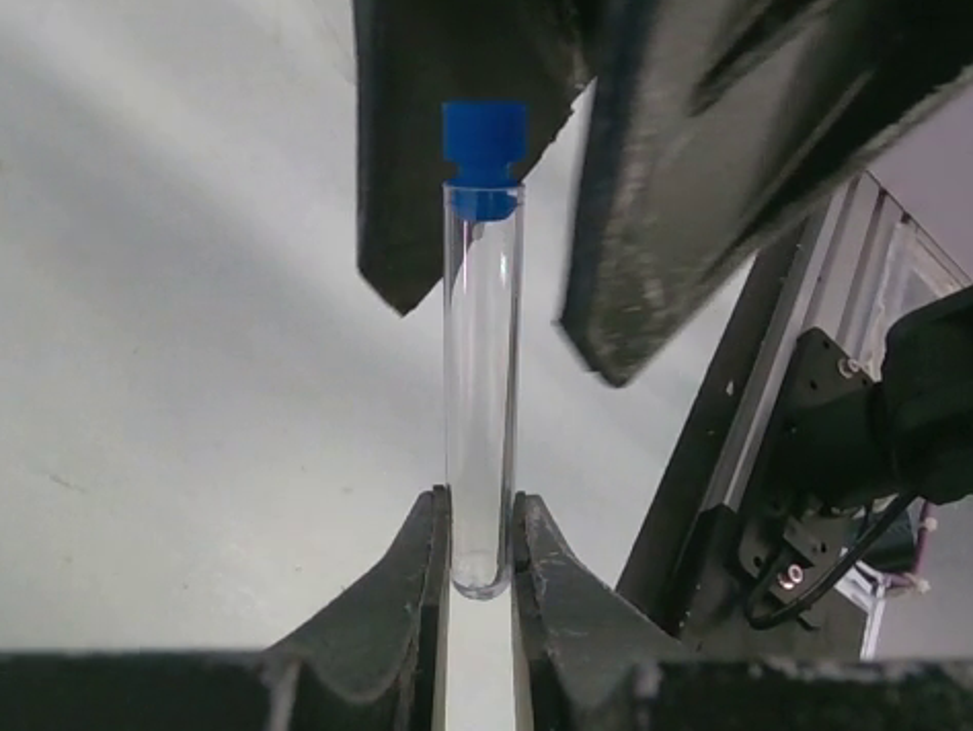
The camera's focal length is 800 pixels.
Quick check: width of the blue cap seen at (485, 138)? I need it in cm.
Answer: 1.2 cm
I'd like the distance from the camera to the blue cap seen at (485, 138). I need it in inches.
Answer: 4.8 in
